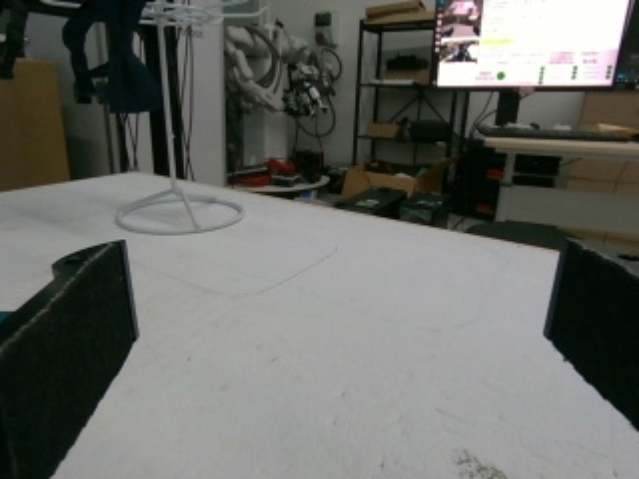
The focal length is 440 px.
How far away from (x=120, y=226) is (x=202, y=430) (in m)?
0.31

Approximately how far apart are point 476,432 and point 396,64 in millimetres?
3258

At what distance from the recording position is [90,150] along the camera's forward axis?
197.7 centimetres

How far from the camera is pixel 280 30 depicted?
2.95m

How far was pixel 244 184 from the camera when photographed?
9.672 feet

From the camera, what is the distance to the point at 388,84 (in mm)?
2989

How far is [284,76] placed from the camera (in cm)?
303.9

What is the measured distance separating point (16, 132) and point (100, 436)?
1.56 metres

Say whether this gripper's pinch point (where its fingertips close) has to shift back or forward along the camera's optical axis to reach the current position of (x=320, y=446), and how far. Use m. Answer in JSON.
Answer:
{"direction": "forward", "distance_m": 0.061}

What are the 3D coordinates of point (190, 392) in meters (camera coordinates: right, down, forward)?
(-0.061, 0.072, 0.200)

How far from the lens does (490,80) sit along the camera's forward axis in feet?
5.28

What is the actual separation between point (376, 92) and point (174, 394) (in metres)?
3.34

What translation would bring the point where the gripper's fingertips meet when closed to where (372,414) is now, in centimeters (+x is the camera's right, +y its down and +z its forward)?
(2.1, 7.1, 8.1)

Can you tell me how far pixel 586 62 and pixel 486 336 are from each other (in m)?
1.62

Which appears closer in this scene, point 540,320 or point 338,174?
point 540,320

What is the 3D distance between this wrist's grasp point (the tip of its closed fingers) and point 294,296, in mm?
189

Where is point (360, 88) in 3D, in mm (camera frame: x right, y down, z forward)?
(303, -1138, 3291)

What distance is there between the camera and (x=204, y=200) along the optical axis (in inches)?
21.06

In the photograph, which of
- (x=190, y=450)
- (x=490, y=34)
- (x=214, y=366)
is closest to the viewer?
(x=190, y=450)

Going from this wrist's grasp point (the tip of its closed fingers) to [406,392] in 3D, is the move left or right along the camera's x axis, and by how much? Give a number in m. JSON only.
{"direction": "right", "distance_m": 0.039}

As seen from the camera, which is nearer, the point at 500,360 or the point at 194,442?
the point at 194,442

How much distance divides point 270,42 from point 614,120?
2007 mm

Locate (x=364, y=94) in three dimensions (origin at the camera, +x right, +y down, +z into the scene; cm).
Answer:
(33.8, -110.9, 334.4)

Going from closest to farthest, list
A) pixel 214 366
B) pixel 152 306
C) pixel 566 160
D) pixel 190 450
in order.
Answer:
pixel 190 450
pixel 214 366
pixel 152 306
pixel 566 160

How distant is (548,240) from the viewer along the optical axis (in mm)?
1126

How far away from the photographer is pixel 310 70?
303.2 centimetres

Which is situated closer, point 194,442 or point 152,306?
point 194,442
